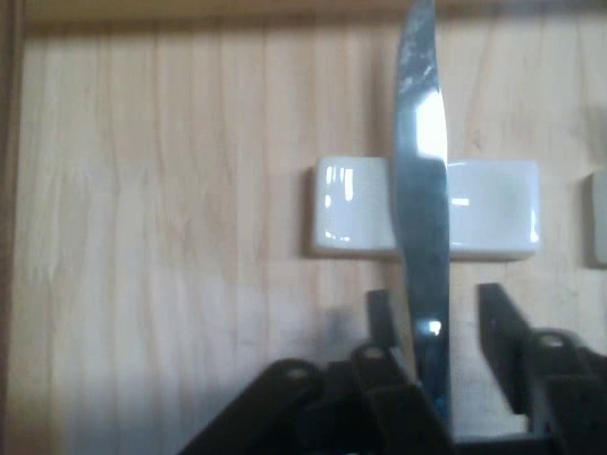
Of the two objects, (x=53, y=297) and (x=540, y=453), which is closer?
(x=540, y=453)

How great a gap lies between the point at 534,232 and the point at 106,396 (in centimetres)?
14.9

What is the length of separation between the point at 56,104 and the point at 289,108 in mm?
83

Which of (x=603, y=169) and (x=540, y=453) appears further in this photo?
(x=603, y=169)

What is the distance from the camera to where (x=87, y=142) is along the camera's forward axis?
24.5 centimetres

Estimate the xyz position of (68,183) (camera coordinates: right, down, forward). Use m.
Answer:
(-0.082, -0.016, 0.243)

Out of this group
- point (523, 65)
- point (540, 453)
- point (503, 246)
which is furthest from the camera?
point (523, 65)

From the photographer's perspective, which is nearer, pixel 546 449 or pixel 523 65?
pixel 546 449

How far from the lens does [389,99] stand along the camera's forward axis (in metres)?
0.242

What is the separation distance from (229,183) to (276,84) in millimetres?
39

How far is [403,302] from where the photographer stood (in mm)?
229

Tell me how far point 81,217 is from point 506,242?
0.144 m

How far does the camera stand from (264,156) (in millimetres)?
241

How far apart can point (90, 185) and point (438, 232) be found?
0.121 m

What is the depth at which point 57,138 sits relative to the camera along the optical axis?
246 mm

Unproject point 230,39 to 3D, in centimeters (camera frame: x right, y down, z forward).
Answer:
(-2.6, -6.8, 24.7)

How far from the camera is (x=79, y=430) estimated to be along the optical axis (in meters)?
0.229

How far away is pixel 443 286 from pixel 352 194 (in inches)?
1.60

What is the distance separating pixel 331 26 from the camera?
0.809 feet

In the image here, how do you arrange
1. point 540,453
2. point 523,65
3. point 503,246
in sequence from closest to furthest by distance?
point 540,453, point 503,246, point 523,65

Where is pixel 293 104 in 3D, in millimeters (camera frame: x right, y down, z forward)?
(-4, -44, 243)

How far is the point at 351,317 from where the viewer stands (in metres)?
0.231

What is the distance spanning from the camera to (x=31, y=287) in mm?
238
